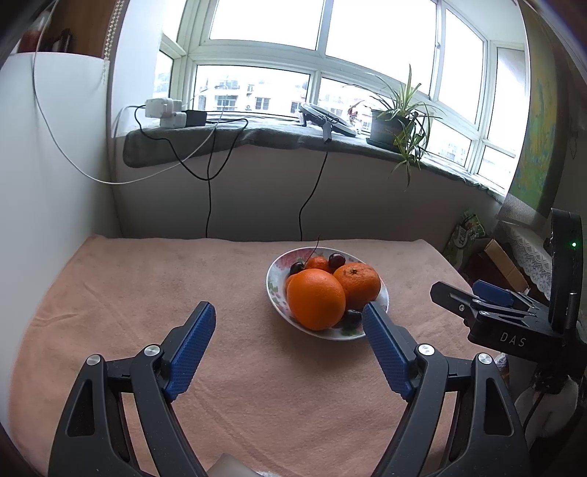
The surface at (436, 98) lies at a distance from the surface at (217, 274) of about seventy-two inches.
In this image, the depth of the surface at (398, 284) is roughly fifteen inches.
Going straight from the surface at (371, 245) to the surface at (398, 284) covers five inches.
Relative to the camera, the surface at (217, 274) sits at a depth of thirteen inches.
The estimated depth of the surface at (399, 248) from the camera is nineteen inches.
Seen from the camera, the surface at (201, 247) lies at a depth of fifteen inches.
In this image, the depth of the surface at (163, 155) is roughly seventeen inches.
